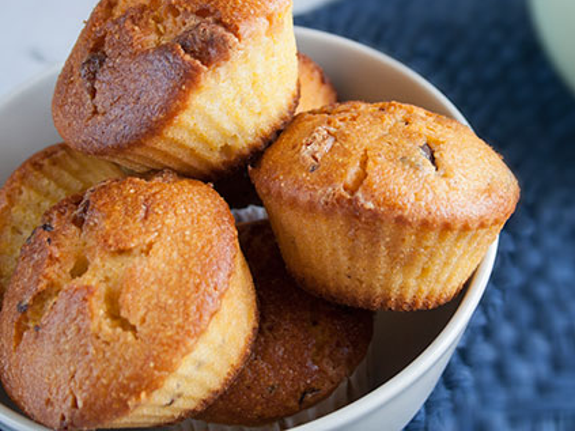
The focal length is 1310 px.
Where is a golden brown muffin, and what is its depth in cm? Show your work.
Location: (384, 203)
Edge pixels: (256, 186), (509, 216)
Size in pixels = √((509 − 256)² + (216 − 186)²) = 255 px
Actual size ≈ 6.6 cm
Distance = focal length × actual size / size in pixels = 1310 × 6.6 / 255 = 33.9 cm
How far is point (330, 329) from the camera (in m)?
0.361
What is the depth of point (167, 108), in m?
0.331
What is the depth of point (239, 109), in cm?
34.5
